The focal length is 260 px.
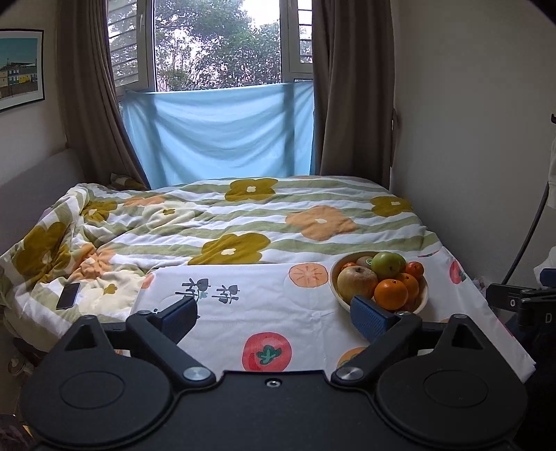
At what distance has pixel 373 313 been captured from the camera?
0.354 feet

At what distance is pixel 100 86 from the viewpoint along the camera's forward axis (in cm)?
116.1

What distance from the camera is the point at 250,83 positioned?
147.5cm

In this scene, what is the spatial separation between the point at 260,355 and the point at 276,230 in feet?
2.254

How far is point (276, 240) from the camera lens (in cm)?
96.5

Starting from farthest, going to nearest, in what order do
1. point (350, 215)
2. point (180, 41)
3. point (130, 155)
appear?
point (130, 155), point (180, 41), point (350, 215)

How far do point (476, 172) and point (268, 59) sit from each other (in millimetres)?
1387

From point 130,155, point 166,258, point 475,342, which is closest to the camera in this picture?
point 475,342

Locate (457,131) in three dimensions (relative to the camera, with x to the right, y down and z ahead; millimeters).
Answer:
(826, -494, 869)

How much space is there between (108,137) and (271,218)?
1301 millimetres

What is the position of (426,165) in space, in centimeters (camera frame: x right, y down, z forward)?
(81.5, -40.5, 116.6)

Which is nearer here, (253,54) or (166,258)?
(166,258)

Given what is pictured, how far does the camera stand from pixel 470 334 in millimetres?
73

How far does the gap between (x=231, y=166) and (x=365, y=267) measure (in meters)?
1.433

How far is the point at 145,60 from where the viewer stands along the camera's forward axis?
1.263 m

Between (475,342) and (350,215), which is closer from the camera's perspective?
(475,342)

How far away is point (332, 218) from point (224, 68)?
122.0 centimetres

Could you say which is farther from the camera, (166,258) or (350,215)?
(350,215)

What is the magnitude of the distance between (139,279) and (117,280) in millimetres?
91

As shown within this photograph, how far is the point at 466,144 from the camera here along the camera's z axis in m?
0.836

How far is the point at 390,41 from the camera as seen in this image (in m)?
1.117

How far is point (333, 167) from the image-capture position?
1626mm

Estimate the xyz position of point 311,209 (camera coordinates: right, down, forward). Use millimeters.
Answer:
(173, -146, 1179)
